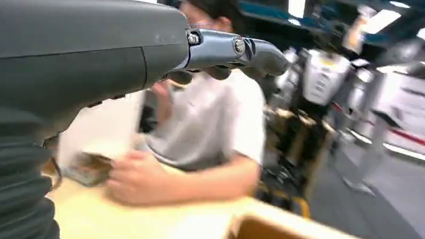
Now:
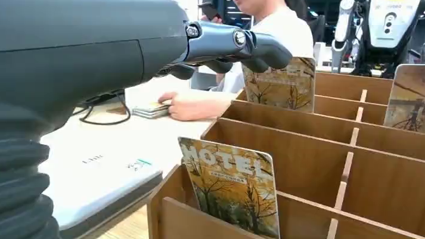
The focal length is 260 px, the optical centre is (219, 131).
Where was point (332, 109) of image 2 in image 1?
out of view
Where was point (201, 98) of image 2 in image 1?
[153, 171]
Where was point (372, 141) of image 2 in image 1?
out of view
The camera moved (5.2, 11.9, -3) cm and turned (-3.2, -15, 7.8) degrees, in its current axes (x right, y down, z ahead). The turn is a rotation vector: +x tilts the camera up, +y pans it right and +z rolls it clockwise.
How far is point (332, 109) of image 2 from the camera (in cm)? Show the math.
In image 1: out of view, so can't triangulate
Depth ~ 20.9 cm
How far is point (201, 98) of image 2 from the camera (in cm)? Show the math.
In image 1: (153, 171)
Lens distortion: small
Without the rotation = (153, 171) rotated by (3.2, 15, -7.8) degrees = (227, 159)
Parallax in y = 159 - 98 = 61 px
Pixels from centre = 159 - 131 = 28 px
Depth = (focal length * move down - pixels from centre * move ahead) / parallax = (260 * 11.9 - 28 * (-3)) / 61 = (3094 - (-84)) / 61 = 3178 / 61 = 52.1 cm
